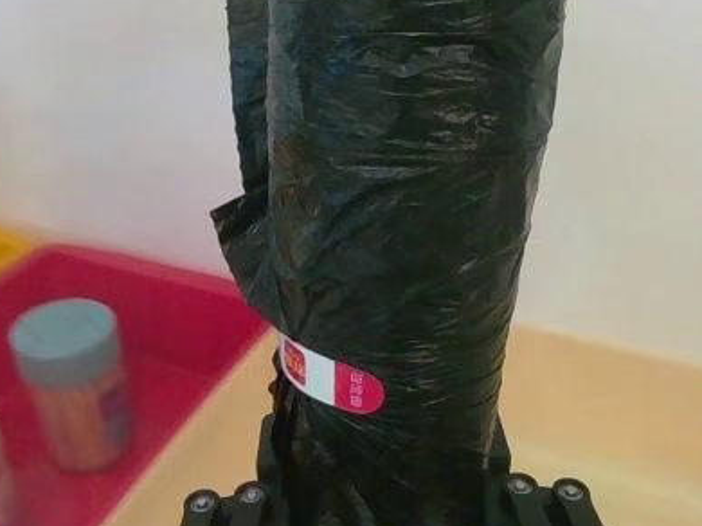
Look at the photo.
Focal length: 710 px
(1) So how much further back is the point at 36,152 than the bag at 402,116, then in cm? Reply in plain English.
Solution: Roughly 34.5 cm.
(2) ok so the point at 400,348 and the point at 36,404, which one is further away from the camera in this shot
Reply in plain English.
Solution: My answer is the point at 36,404.
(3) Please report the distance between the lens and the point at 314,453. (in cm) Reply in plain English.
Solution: Looks like 14.5 cm.
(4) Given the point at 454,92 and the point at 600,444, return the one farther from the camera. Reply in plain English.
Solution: The point at 600,444 is deeper.
